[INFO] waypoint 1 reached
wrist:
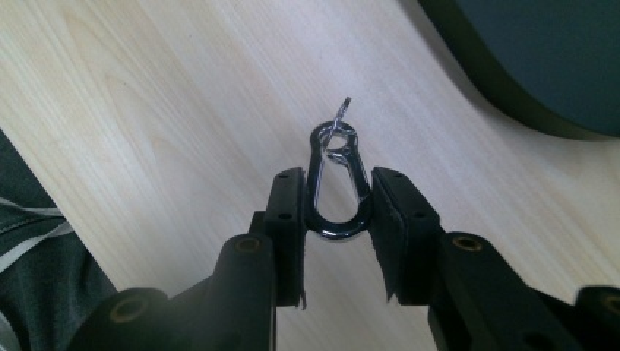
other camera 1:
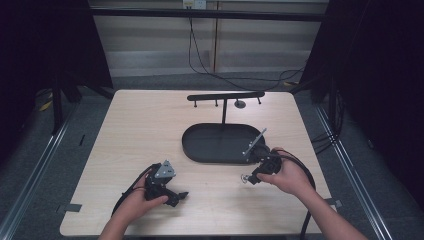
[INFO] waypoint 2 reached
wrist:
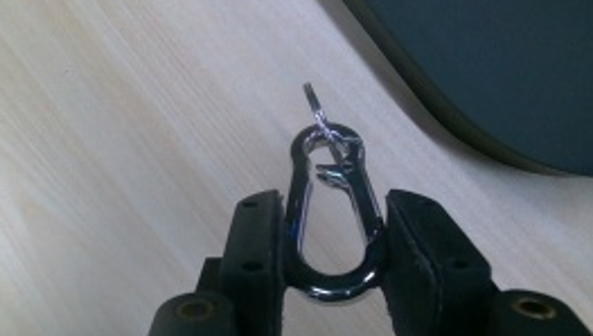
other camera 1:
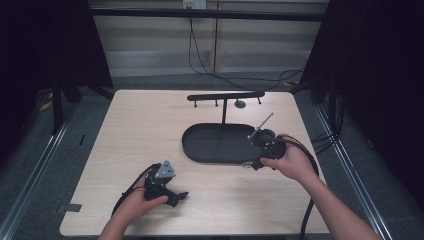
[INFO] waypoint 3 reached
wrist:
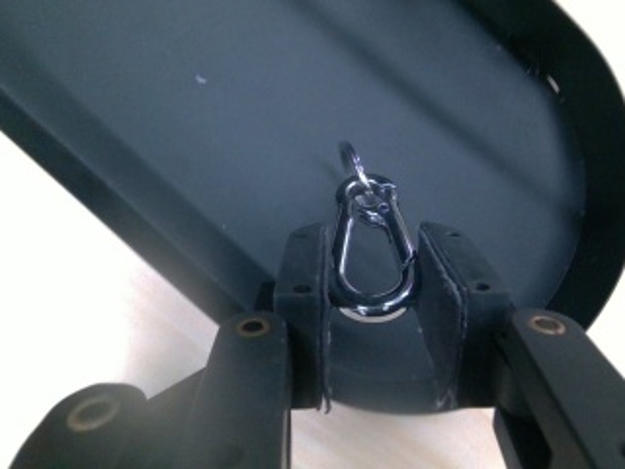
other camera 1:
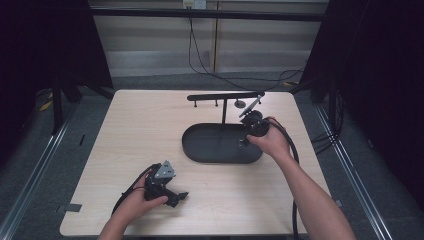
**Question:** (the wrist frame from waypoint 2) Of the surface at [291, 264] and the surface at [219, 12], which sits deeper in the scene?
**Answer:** surface at [219, 12]

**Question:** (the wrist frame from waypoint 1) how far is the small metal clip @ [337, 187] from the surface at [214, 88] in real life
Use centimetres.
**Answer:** 8.4

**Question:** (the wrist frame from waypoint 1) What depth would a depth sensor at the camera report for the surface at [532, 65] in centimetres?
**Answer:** 15.5

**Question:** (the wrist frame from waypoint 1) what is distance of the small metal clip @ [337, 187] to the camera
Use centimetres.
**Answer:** 16.8

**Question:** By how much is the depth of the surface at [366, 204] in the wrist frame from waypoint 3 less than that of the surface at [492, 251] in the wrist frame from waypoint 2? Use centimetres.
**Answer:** 6.8

